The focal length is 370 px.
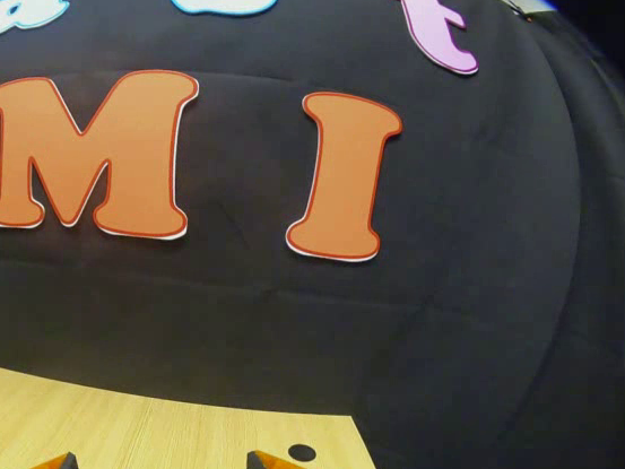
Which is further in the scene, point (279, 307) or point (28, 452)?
point (279, 307)

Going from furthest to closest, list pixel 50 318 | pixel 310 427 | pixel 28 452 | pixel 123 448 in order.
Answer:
pixel 310 427
pixel 50 318
pixel 123 448
pixel 28 452

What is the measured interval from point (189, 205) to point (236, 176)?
84 mm

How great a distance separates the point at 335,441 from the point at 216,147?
1.930 ft

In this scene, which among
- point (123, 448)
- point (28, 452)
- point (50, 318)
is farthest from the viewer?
point (50, 318)

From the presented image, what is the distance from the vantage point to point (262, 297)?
0.580m

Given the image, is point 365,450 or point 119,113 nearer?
point 119,113

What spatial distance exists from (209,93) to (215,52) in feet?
0.258

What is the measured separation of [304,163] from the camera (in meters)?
0.550

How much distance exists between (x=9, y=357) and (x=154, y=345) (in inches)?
12.33

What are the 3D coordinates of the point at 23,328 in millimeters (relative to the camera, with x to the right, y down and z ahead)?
(-505, 170, 492)

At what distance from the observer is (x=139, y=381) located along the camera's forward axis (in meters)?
0.559

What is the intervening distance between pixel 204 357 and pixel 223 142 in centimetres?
39.6

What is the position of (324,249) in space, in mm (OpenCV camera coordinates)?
(19, 24, 580)

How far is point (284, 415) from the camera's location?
0.635m

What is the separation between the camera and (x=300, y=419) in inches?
24.97

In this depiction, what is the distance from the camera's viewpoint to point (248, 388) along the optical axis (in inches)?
24.05

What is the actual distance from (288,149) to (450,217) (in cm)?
29.9

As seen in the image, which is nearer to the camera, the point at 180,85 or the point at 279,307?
the point at 180,85

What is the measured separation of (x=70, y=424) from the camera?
419mm

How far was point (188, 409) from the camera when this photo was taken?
569 millimetres

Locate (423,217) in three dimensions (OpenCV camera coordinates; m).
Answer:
(0.189, -0.042, 0.616)

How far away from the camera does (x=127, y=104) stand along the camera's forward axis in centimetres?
46.9
